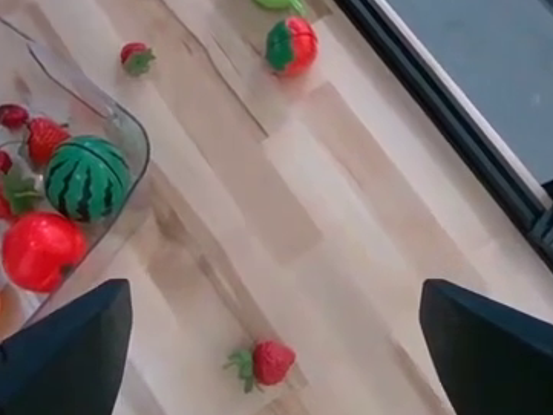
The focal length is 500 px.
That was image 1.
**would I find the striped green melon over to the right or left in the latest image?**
left

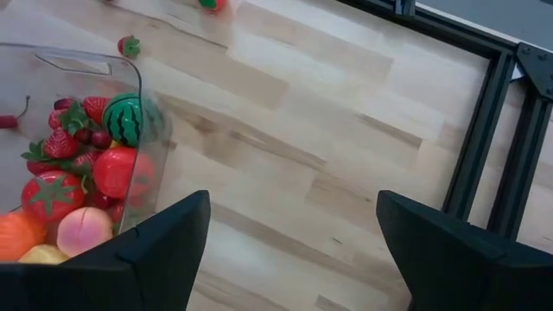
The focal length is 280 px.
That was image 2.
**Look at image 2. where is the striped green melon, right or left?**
left

